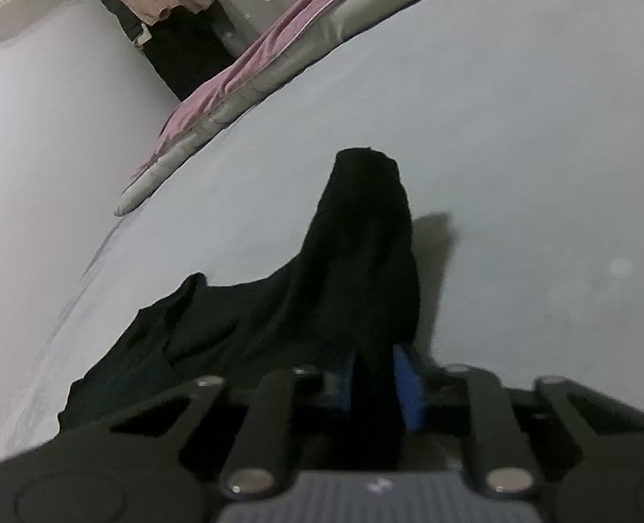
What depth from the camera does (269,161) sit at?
1.636ft

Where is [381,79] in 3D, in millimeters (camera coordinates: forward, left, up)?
(424, -59, 189)

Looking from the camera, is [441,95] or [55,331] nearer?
[441,95]

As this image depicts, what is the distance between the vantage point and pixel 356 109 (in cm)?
40.9

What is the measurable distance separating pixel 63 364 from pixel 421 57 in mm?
720

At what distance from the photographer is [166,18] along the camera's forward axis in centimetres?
201.2

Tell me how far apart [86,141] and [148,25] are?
2.462ft

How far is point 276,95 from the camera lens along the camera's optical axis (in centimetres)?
82.2

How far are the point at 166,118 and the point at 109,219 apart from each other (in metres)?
0.74

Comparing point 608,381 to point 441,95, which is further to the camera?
point 441,95

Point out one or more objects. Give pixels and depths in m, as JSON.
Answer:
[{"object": "bed", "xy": [605, 136], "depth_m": 0.156}, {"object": "black garment", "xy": [363, 255], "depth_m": 0.175}]

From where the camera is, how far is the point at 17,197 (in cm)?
161.6

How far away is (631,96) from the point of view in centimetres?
15.7

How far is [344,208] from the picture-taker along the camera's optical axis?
0.18 m

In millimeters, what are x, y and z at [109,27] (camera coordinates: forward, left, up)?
(2148, 1342, 1382)

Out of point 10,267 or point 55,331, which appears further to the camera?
point 10,267

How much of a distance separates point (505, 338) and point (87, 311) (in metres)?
0.84

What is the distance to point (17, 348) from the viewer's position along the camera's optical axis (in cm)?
145.6
